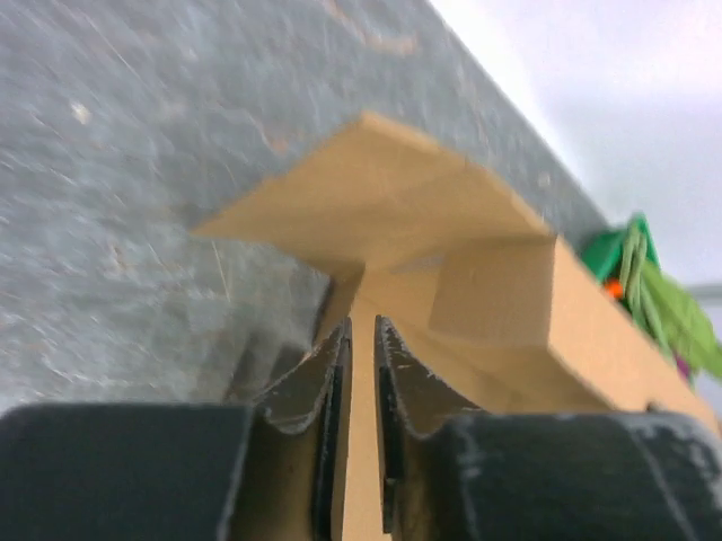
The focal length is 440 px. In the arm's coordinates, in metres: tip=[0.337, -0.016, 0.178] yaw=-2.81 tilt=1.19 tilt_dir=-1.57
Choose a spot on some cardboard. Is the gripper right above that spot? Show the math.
Cardboard: pixel (424, 241)
Where the gripper would land: (194, 345)
Gap right in the picture ≈ 0.087 m
Gap up in the picture ≈ 0.057 m
Picture right, in the arm's axes = (cos(yaw), sin(yaw)) = (cos(-2.81), sin(-2.81)) = (-0.946, -0.326)
Picture up, in the arm's axes = (-sin(yaw), cos(yaw)) = (0.326, -0.946)
Move = gap right × picture right + gap up × picture up = 0.087 × (-0.946, -0.326) + 0.057 × (0.326, -0.946) = (-0.064, -0.082) m
Goal = tip + move = (0.337, -0.016) + (-0.064, -0.082) = (0.273, -0.098) m
Length of the move = √((-0.064)² + (-0.082)²) = 0.104 m
Lined up (within 0.02 m)? 0.104 ≥ 0.02, so no
